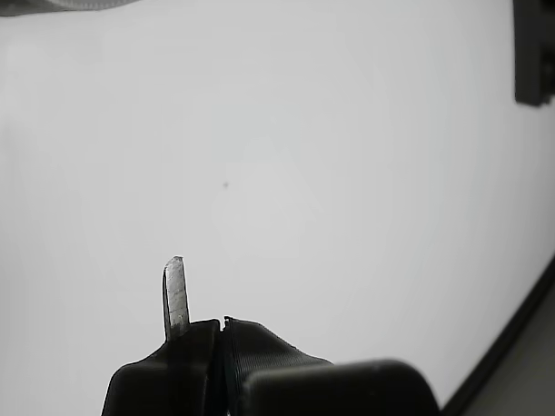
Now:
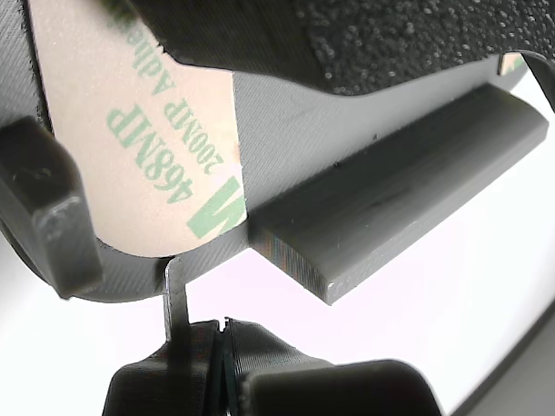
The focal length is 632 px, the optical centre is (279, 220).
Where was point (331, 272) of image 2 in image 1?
out of view
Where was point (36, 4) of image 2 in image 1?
out of view
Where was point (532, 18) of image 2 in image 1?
out of view
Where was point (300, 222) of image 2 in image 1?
out of view
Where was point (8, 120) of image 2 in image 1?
out of view
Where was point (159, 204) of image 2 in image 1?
out of view
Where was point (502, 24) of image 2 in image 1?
out of view
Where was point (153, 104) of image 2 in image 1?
out of view
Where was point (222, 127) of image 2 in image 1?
out of view
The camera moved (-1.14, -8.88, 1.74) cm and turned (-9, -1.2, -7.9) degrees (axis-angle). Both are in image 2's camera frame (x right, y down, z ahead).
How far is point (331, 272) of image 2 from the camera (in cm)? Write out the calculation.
Same point in image 1: out of view, so can't triangulate
Estimated depth ≈ 10.7 cm
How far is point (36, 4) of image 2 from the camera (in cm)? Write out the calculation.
Same point in image 1: out of view, so can't triangulate
Estimated depth ≈ 6.6 cm
